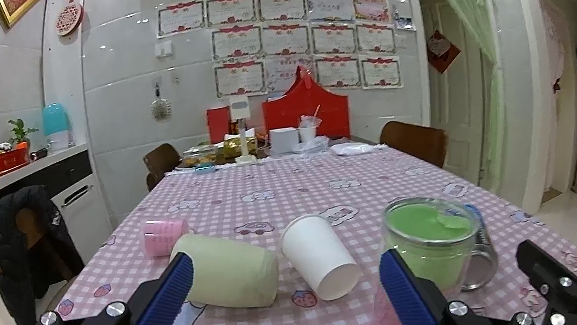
(1) For the doorway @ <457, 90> to come early in a sideways sweep across the picture, which side should the sweep start on, right or left?
Solution: right
(2) Of the right or left border of the picture, which does the pink cup @ <160, 233> sit nearer to?
Solution: left
(3) Someone faces the lens and wants the pink cup @ <160, 233>. Starting from the doorway, which way should they reach, their left or right?
Solution: right
